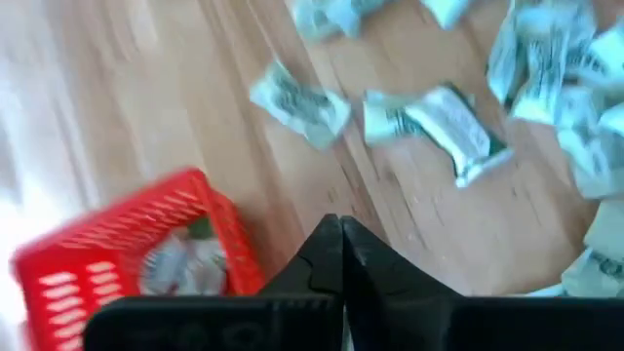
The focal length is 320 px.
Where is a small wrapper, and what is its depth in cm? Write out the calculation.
Position in the image: (310, 110)
Edge pixels: (264, 76), (341, 132)
Size in the image = sqrt((341 - 264)**2 + (132 - 76)**2) = 95 px
Actual size ~ 5.9 cm
Distance from the camera = focal length * actual size / size in the image = 320 * 5.9 / 95 = 19.9 cm
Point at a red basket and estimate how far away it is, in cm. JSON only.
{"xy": [76, 267], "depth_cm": 17.8}
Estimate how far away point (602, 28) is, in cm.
15.9
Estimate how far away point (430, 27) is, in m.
0.185
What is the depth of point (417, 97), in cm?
18.3
